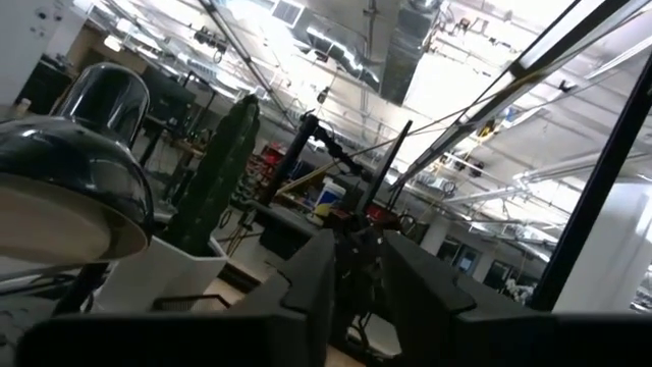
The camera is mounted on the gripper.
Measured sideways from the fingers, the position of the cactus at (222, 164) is 15.7 cm left.
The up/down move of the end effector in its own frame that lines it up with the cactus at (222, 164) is 7.1 cm down.
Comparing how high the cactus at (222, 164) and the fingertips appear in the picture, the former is higher.
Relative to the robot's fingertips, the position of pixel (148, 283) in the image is lower.
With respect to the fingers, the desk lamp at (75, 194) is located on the left.
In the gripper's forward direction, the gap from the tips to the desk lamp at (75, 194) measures 7.9 cm.
